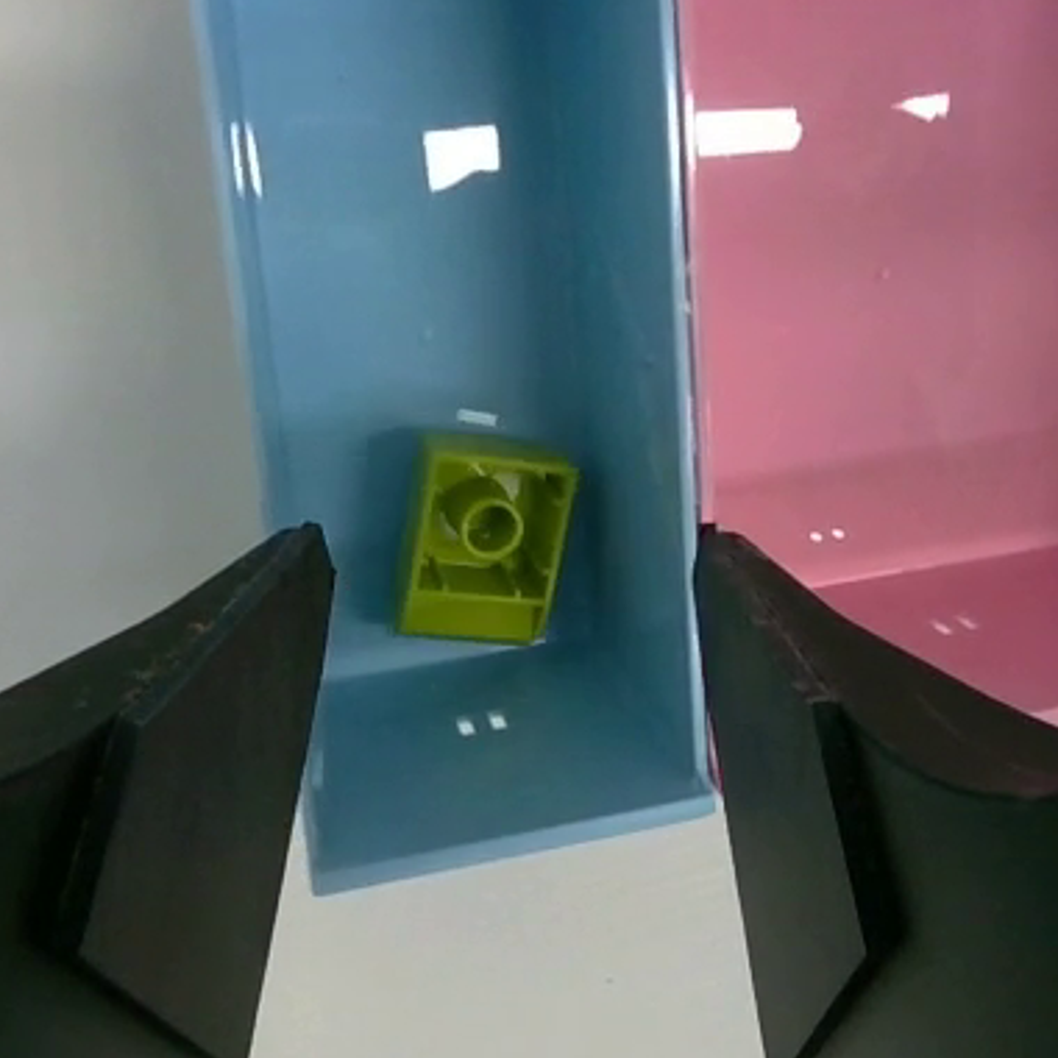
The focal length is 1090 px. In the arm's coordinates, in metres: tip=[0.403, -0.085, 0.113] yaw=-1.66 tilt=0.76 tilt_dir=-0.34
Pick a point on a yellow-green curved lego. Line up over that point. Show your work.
Yellow-green curved lego: pixel (494, 496)
Going straight down, the gripper lands at: (432, 444)
Offset right in the image ≈ 0.012 m
Offset up in the image ≈ -0.010 m
Image right, in the arm's axes = (cos(yaw), sin(yaw)) = (cos(-1.66), sin(-1.66)) = (-0.089, -0.996)
Image up, in the arm's axes = (-sin(yaw), cos(yaw)) = (0.996, -0.089)
Move = offset right × image right + offset up × image up = 0.012 × (-0.089, -0.996) + (-0.010) × (0.996, -0.089) = (-0.011, -0.011) m
Goal = tip + move = (0.403, -0.085) + (-0.011, -0.011) = (0.392, -0.096) m
Distance to move = √((-0.011)² + (-0.011)²) = 0.016 m
Lined up already (within 0.02 m)? 0.016 < 0.02, so yes
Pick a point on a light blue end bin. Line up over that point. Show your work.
Light blue end bin: pixel (438, 29)
Going straight down, the gripper lands at: (432, 444)
Offset right in the image ≈ 0.005 m
Offset up in the image ≈ 0.088 m
Image right, in the arm's axes = (cos(yaw), sin(yaw)) = (cos(-1.66), sin(-1.66)) = (-0.089, -0.996)
Image up, in the arm's axes = (-sin(yaw), cos(yaw)) = (0.996, -0.089)
Move = offset right × image right + offset up × image up = 0.005 × (-0.089, -0.996) + 0.088 × (0.996, -0.089) = (0.087, -0.013) m
Goal = tip + move = (0.403, -0.085) + (0.087, -0.013) = (0.490, -0.098) m
Distance to move = √(0.087² + (-0.013)²) = 0.088 m
Lined up already (within 0.02 m)? 0.088 ≥ 0.02, so no
